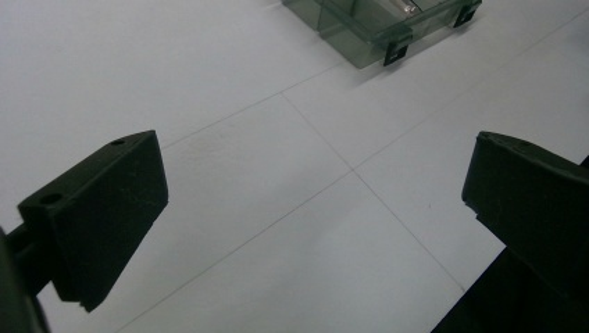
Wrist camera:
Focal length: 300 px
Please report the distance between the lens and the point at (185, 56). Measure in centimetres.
26.9 centimeters.
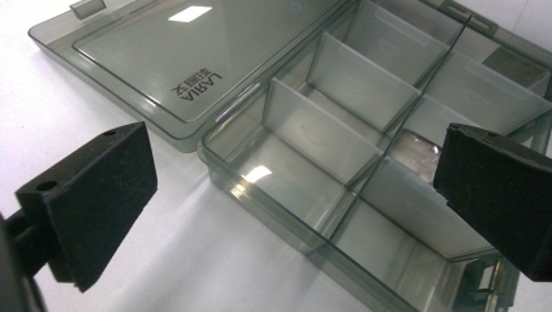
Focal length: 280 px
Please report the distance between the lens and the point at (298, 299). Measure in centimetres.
13.1 centimeters.
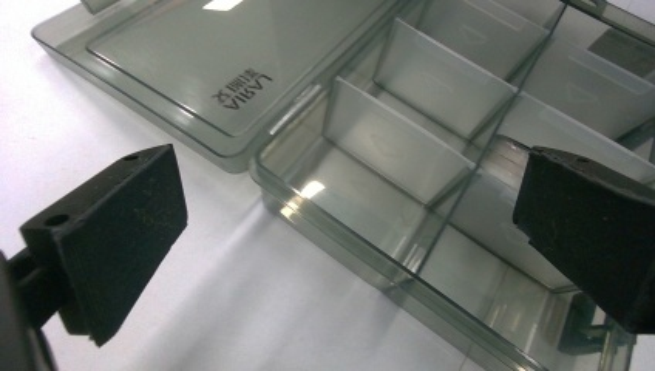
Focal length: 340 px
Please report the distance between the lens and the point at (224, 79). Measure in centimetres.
17.5 centimeters.
